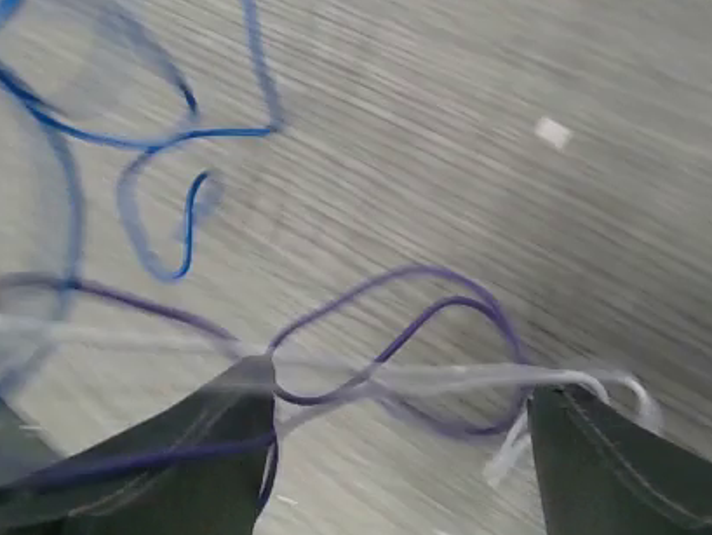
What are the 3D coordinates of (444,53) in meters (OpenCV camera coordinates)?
(0.022, -0.053, 0.171)

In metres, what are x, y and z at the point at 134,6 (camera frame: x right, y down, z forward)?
(-0.073, -0.087, 0.238)

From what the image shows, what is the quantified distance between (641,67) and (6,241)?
0.842ft

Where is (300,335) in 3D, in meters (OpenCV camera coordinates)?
(-0.016, 0.020, 0.204)

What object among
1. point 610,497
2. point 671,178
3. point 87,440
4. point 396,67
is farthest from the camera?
point 87,440

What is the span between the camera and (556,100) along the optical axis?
0.509ft

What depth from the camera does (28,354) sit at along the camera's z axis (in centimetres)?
29.0

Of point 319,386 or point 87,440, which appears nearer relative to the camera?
point 319,386

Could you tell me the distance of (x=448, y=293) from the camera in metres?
0.17

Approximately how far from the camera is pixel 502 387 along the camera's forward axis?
0.17 meters

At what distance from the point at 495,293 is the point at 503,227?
0.02 m

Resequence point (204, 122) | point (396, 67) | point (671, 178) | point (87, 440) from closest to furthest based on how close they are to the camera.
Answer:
point (671, 178)
point (396, 67)
point (204, 122)
point (87, 440)

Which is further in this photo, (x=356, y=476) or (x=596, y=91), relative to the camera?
(x=356, y=476)

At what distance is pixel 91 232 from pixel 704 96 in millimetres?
210

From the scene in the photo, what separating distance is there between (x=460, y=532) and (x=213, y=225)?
0.394 feet

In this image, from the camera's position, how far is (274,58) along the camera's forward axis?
0.20 meters

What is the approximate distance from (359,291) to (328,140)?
0.142 ft

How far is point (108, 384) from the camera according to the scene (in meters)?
0.26

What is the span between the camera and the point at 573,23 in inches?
5.98

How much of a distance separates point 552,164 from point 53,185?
19.9 cm

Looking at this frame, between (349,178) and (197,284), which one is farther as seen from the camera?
(197,284)

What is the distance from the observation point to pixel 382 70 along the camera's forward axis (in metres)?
0.18

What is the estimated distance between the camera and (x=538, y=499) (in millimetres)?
163
